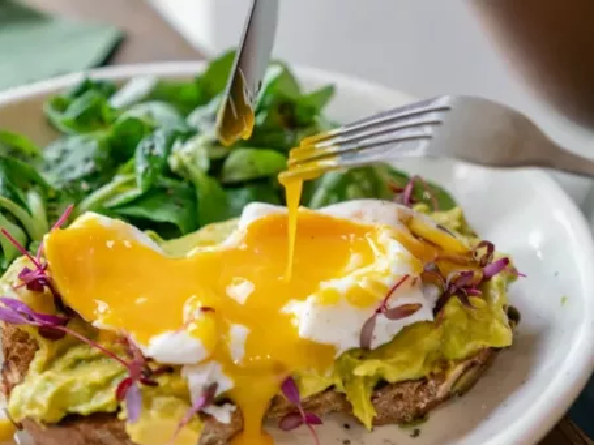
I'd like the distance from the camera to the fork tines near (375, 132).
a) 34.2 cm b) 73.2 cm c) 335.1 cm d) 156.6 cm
a) 34.2 cm
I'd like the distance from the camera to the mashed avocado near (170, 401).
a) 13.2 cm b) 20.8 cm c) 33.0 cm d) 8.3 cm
c) 33.0 cm
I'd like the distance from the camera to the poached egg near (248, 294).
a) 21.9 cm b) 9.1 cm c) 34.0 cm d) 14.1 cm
c) 34.0 cm
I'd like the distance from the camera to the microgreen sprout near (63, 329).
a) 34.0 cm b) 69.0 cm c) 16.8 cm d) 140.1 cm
a) 34.0 cm
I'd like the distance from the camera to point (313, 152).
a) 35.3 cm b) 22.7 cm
a) 35.3 cm
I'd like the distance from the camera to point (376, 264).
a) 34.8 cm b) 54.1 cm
a) 34.8 cm
